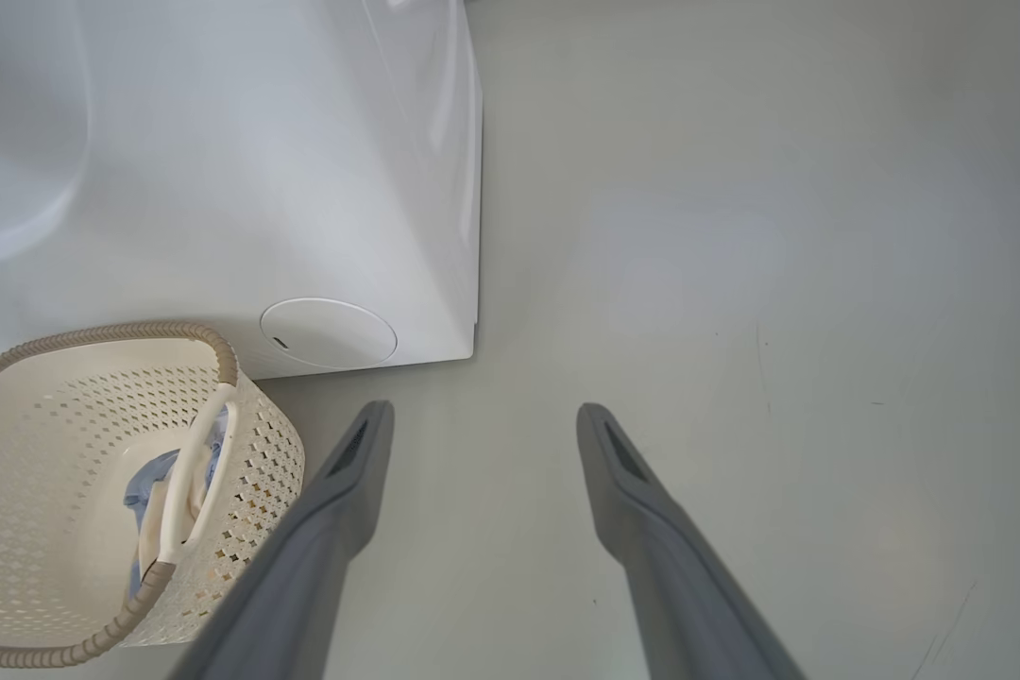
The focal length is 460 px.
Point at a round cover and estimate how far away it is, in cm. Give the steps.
Pixel: (328, 332)
Edge pixels: (259, 320), (396, 347)
Apparent span = √((396 − 259)² + (347 − 320)²) = 140 px
True span ≈ 10.7 cm
Distance = focal length × true span ÷ apparent span = 460 × 10.7 ÷ 140 = 35.2 cm
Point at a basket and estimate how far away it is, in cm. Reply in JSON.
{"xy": [35, 529], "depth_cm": 39.2}
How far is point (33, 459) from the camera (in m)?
0.399
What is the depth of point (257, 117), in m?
0.206
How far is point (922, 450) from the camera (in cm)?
29.7
